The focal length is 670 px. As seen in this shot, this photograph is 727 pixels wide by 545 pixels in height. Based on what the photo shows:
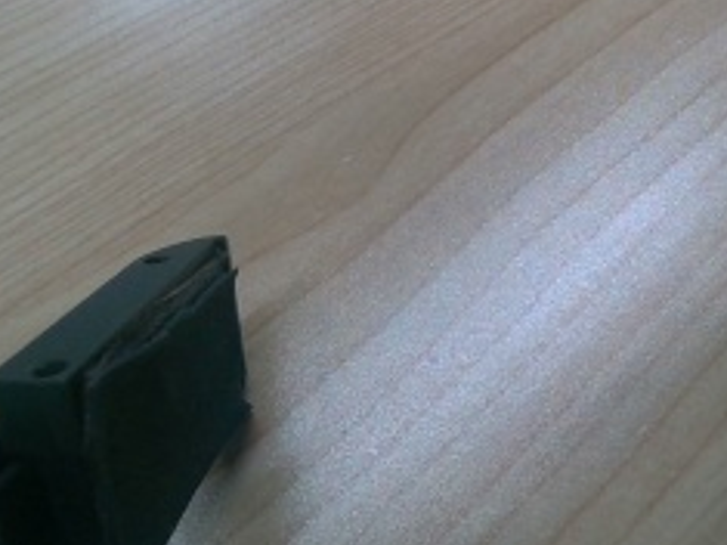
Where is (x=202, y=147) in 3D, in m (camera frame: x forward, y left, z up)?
(0.125, 0.028, 0.022)

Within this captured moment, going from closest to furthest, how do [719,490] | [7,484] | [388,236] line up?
[7,484]
[719,490]
[388,236]

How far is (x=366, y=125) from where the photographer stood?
12.3 centimetres

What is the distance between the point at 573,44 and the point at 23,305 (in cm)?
10.6

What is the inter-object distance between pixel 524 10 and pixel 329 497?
0.10 metres

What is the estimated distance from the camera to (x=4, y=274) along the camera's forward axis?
11.8cm

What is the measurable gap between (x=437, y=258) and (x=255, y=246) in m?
0.03

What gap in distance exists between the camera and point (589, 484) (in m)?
0.09

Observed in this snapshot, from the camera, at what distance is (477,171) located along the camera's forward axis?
116 mm

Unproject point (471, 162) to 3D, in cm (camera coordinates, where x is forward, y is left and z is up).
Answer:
(11.7, -1.9, 1.9)

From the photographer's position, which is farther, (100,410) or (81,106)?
(81,106)

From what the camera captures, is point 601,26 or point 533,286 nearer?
point 533,286

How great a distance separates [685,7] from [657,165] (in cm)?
4.0

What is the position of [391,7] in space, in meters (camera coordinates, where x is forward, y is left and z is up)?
(0.135, -0.006, 0.052)

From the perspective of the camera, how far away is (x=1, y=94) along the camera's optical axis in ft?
0.44

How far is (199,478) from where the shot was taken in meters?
0.08

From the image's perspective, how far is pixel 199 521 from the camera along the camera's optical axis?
96 millimetres

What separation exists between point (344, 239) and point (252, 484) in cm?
4.1

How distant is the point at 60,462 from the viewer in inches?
2.62

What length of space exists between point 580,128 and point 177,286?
75 millimetres

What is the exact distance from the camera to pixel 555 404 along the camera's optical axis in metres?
0.10

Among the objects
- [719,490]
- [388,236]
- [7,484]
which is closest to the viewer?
[7,484]
